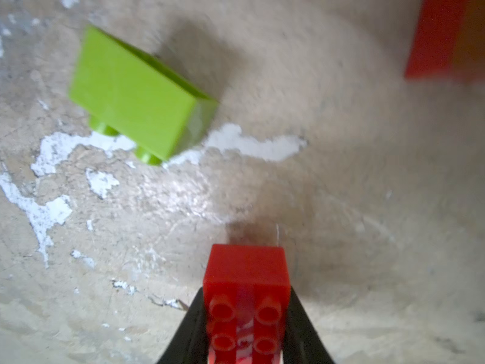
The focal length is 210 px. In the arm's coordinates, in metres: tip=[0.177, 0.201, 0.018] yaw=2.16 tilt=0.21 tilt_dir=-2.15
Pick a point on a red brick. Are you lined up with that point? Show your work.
Red brick: pixel (247, 270)
Spot straight below the gripper: (243, 298)
Offset right in the picture ≈ 0.002 m
Offset up in the picture ≈ 0.023 m
Picture right, in the arm's axes = (cos(yaw), sin(yaw)) = (cos(2.16), sin(2.16)) = (-0.556, 0.831)
Picture up, in the arm's axes = (-sin(yaw), cos(yaw)) = (-0.831, -0.556)
Move = offset right × picture right + offset up × picture up = 0.002 × (-0.556, 0.831) + 0.023 × (-0.831, -0.556) = (-0.020, -0.011) m
New position = tip + move = (0.177, 0.201) + (-0.020, -0.011) = (0.157, 0.190) m
Distance to move = √((-0.020)² + (-0.011)²) = 0.023 m
Lined up (within 0.02 m)? 0.023 ≥ 0.02, so no
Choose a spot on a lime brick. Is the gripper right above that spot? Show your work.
Lime brick: pixel (138, 94)
Spot straight below the gripper: (243, 298)
Offset right in the picture ≈ -0.027 m
Offset up in the picture ≈ 0.080 m
Picture right, in the arm's axes = (cos(yaw), sin(yaw)) = (cos(2.16), sin(2.16)) = (-0.556, 0.831)
Picture up, in the arm's axes = (-sin(yaw), cos(yaw)) = (-0.831, -0.556)
Move = offset right × picture right + offset up × picture up = -0.027 × (-0.556, 0.831) + 0.080 × (-0.831, -0.556) = (-0.051, -0.067) m
New position = tip + move = (0.177, 0.201) + (-0.051, -0.067) = (0.126, 0.134) m
Distance to move = √((-0.051)² + (-0.067)²) = 0.084 m
Lined up (within 0.02 m)? 0.084 ≥ 0.02, so no
